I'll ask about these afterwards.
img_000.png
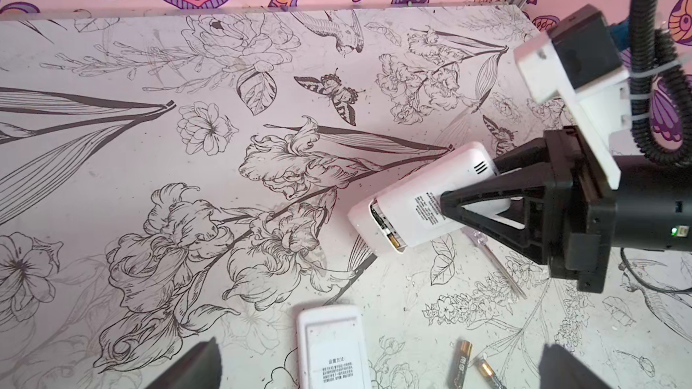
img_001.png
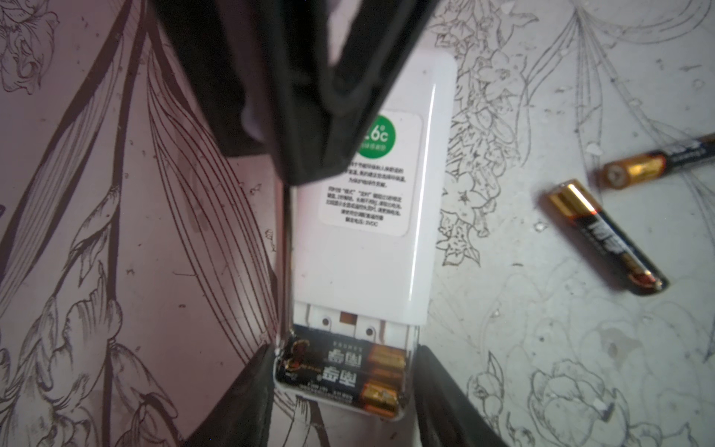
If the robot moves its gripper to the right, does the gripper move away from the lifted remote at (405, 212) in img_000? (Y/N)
N

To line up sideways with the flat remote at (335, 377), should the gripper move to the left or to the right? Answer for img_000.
Left

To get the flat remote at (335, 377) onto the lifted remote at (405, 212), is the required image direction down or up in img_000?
Up

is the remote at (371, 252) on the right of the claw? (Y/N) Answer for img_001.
Y

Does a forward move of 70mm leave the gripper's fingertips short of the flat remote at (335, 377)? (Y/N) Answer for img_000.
Y

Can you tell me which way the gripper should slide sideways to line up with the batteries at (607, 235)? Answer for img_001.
Right

